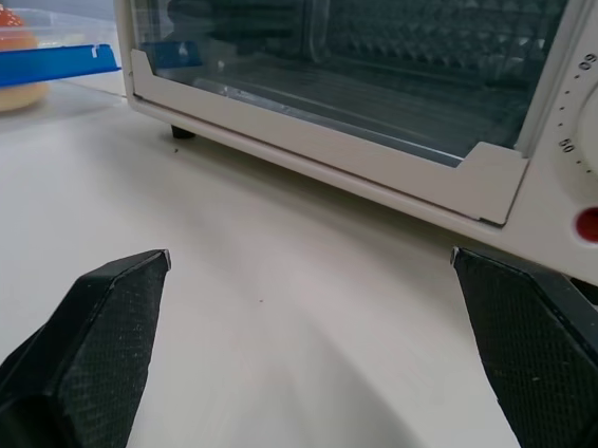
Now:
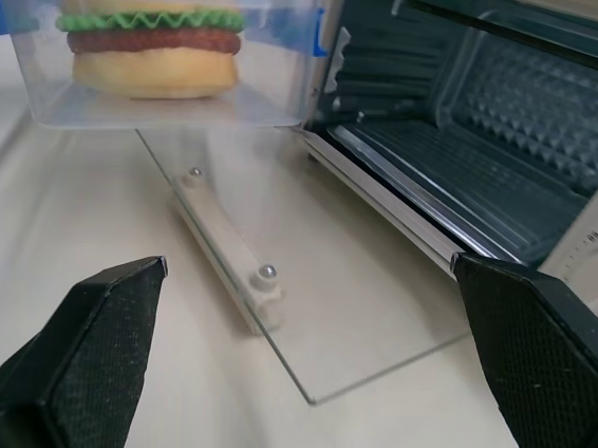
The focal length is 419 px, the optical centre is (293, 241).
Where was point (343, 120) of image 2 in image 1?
[200, 73]
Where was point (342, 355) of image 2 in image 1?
[286, 374]
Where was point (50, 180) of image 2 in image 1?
out of view
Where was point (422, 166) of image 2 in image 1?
[314, 99]
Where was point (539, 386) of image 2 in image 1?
on the gripper
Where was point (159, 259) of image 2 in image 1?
on the gripper
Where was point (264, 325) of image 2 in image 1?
hidden
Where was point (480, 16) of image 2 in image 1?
out of view
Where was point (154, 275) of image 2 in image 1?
on the gripper
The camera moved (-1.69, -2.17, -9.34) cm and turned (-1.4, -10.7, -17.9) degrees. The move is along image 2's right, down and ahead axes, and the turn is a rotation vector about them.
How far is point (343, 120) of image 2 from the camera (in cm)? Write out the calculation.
Same point in image 1: (200, 73)
Lens distortion: small
With the camera's turn undone = (200, 73) rotated by (1.4, 10.7, 17.9) degrees = (335, 55)
Disparity in y = 55 - 120 = -65 px
Pixels from centre = 55 - 241 = -186 px
Depth = (focal length * move down - pixels from centre * move ahead) / disparity = (419 * (-2.17) - (-186) * (-9.34)) / (-65) = (-909.23 - 1737.24) / (-65) = -2646.47 / (-65) = 40.7 cm
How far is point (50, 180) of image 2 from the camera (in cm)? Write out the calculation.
Same point in image 1: out of view, so can't triangulate
Depth ≈ 30.6 cm
